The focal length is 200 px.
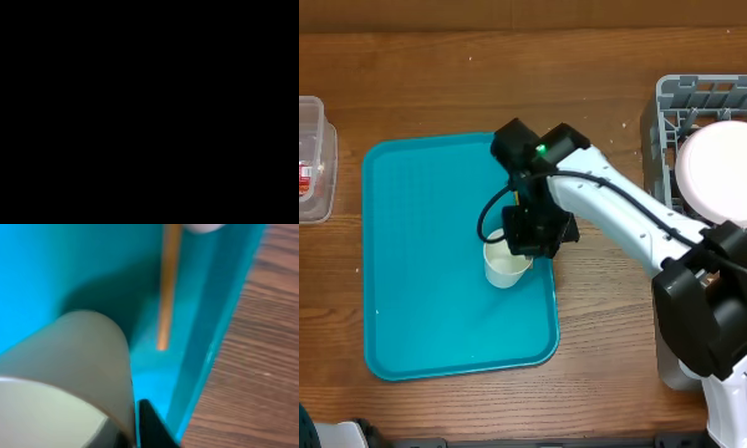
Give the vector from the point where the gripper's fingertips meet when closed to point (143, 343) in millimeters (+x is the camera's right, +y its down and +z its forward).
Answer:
(3, -29, 50)

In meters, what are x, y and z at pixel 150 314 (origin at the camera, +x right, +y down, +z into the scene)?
(0.000, -0.014, 0.131)

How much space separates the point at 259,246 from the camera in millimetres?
106

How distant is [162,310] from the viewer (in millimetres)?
128

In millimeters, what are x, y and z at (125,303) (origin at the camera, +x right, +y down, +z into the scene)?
(-16, -21, 130)

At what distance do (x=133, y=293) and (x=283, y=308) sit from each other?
8.7 centimetres

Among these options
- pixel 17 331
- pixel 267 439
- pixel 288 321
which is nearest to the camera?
pixel 288 321

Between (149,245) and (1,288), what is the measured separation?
0.110 m

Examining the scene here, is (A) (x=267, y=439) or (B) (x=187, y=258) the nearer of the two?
(B) (x=187, y=258)

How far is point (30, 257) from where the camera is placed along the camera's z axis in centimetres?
12.1

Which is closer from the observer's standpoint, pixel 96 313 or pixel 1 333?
pixel 96 313

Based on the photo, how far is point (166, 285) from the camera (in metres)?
0.118

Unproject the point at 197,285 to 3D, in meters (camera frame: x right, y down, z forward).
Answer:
(0.027, -0.028, 0.117)

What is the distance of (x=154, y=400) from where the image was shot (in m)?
0.175

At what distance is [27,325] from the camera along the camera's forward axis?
15.0 cm

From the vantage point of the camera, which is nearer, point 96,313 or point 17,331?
point 96,313

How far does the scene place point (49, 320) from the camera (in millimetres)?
145

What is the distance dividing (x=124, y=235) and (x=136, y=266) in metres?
0.018

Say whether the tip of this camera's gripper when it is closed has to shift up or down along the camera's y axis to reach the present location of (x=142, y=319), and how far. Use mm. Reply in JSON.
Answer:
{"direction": "up", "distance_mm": 45}

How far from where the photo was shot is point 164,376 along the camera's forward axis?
0.158 metres

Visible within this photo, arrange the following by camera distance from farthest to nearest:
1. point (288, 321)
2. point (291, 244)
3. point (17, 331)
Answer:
point (17, 331)
point (288, 321)
point (291, 244)

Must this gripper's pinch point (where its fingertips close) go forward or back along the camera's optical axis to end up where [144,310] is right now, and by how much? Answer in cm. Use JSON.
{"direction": "forward", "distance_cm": 3.6}

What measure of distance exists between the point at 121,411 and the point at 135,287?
0.077 metres

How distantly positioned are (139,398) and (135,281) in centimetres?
10.3

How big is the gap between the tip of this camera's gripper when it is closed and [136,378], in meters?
0.069

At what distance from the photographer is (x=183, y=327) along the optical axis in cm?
13.2

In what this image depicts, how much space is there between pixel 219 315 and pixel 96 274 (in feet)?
0.248
